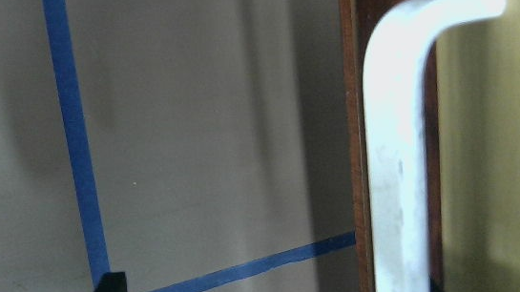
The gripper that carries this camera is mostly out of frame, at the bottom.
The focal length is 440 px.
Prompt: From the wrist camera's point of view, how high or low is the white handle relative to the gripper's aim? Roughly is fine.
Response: The up/down move of the end effector in its own frame that lines it up with the white handle is 8 cm up.

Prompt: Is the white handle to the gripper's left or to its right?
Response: To reach the white handle, the hand has to go right.

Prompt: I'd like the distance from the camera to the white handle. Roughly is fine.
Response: The white handle has a depth from the camera of 12 cm.

